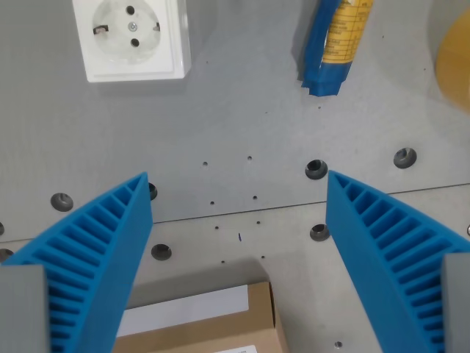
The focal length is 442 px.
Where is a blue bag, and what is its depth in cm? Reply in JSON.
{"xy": [331, 45], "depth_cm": 28.5}
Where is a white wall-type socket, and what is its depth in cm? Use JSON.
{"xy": [131, 39], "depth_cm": 28.4}
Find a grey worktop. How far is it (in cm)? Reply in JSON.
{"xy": [242, 125], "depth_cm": 34.4}
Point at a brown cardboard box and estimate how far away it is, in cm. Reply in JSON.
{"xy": [221, 324], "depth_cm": 36.5}
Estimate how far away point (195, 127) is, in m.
0.344
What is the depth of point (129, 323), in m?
0.395
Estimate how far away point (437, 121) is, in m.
0.345
